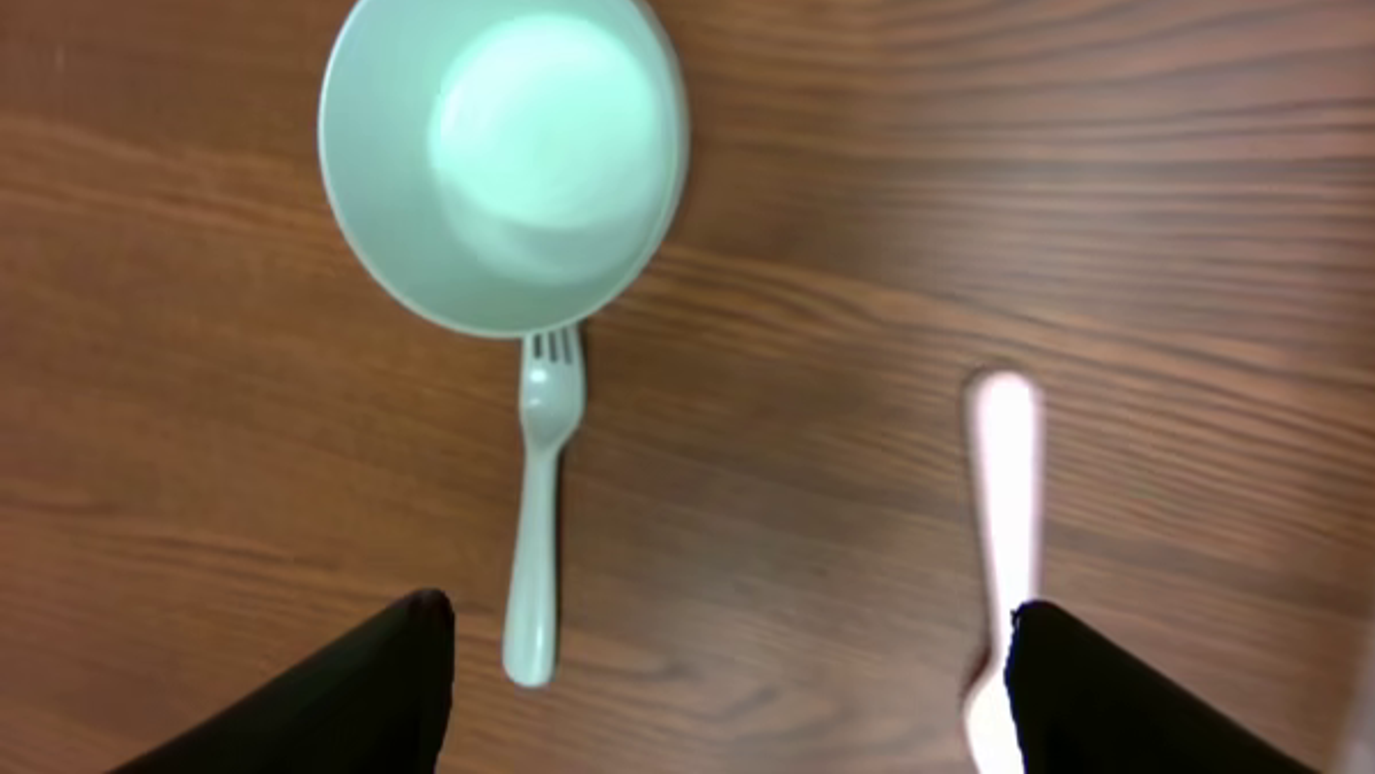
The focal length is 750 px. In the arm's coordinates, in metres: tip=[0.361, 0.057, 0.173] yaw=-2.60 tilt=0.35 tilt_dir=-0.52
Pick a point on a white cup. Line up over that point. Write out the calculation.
White cup: pixel (501, 132)
Spot straight below the gripper: (821, 386)
Offset right in the image ≈ -0.118 m
Offset up in the image ≈ 0.089 m
Image right, in the arm's axes = (cos(yaw), sin(yaw)) = (cos(-2.60), sin(-2.60)) = (-0.857, -0.516)
Image up, in the arm's axes = (-sin(yaw), cos(yaw)) = (0.516, -0.857)
Move = offset right × image right + offset up × image up = -0.118 × (-0.857, -0.516) + 0.089 × (0.516, -0.857) = (0.147, -0.015) m
Target = tip + move = (0.361, 0.057) + (0.147, -0.015) = (0.508, 0.042) m
Length of the move = √(0.147² + (-0.015)²) = 0.148 m
Lined up already (within 0.02 m)? 0.148 ≥ 0.02, so no
